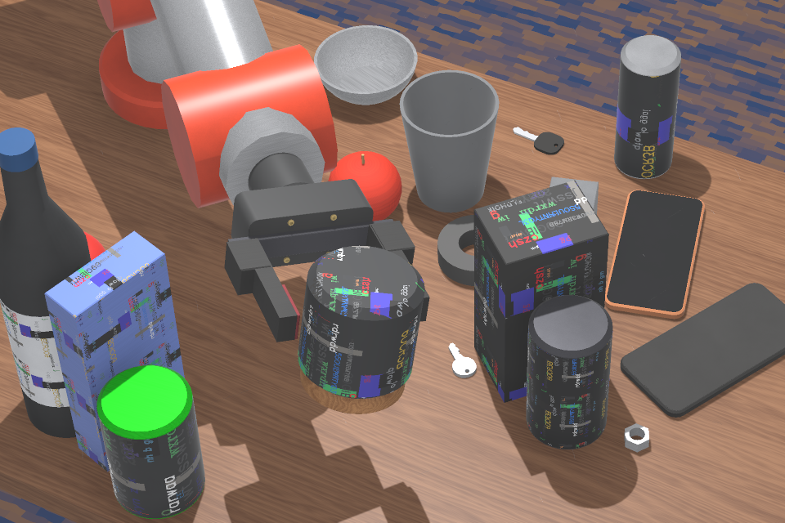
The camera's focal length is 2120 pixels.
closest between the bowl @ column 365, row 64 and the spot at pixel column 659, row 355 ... The spot at pixel column 659, row 355
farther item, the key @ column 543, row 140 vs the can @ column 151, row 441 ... The key
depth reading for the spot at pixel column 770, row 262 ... 1.86 meters
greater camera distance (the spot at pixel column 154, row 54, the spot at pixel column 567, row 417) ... The spot at pixel column 154, row 54
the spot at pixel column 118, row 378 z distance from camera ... 1.65 meters
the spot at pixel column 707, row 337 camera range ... 1.79 meters
